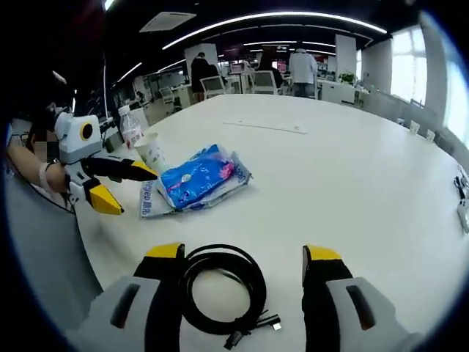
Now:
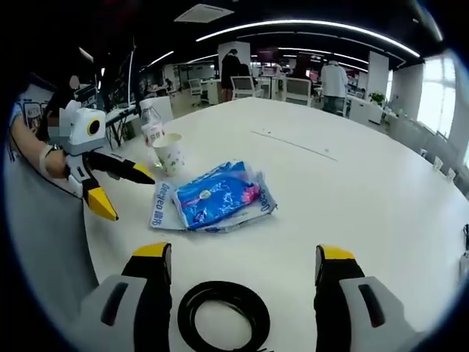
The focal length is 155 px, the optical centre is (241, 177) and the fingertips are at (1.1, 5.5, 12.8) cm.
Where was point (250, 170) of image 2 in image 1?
[224, 150]
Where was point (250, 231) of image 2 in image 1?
[231, 203]
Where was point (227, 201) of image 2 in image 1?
[207, 180]
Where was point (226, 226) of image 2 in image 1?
[209, 201]
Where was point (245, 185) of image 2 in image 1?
[220, 163]
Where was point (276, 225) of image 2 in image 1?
[255, 194]
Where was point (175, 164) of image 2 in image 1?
[157, 160]
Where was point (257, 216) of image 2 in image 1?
[235, 187]
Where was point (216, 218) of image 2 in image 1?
[199, 196]
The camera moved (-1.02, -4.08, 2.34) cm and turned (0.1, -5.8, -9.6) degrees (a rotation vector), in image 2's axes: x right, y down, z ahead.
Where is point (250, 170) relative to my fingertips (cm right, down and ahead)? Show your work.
In image 1: (224, 150)
Lens distortion: small
Corrected for the turn = (224, 150) rotated by (-0.1, 5.8, 9.6) degrees = (244, 149)
Shift in y = 149 - 170 = -21 px
Pixels from centre = 149 - 177 = -28 px
Depth = (focal length * move down - pixels from centre * move ahead) / shift = (155 * (-4.08) - (-28) * 2.34) / (-21) = (-632.4 - (-65.52)) / (-21) = -566.88 / (-21) = 27.0 cm
Right of the camera: about 1.7 cm
Down from the camera: about -1.3 cm
Offset = (right, down, depth) - fingertips = (1.7, -1.3, 27.0) - (1.1, 5.5, 12.8) = (0.6, -6.8, 14.2) cm
Between the fingers? no
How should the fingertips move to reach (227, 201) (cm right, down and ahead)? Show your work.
In image 1: (207, 180)
Lens distortion: small
Corrected for the turn = (207, 180) rotated by (-0.1, 5.8, 9.6) degrees = (223, 176)
Shift in y = 176 - 201 = -25 px
Pixels from centre = 176 - 177 = -1 px
Depth = (focal length * move down - pixels from centre * move ahead) / shift = (155 * (-4.08) - (-1) * 2.34) / (-25) = (-632.4 - (-2.34)) / (-25) = -630.06 / (-25) = 25.2 cm
Right of the camera = (x - centre x) * depth / focal length = (227 - 241) * 25.2 / 155 = -2.3 cm
Down from the camera = (y - centre y) * depth / focal length = (201 - 177) * 25.2 / 155 = 3.9 cm
Offset = (right, down, depth) - fingertips = (-2.3, 3.9, 25.2) - (1.1, 5.5, 12.8) = (-3.4, -1.6, 12.4) cm
Between the fingers? no
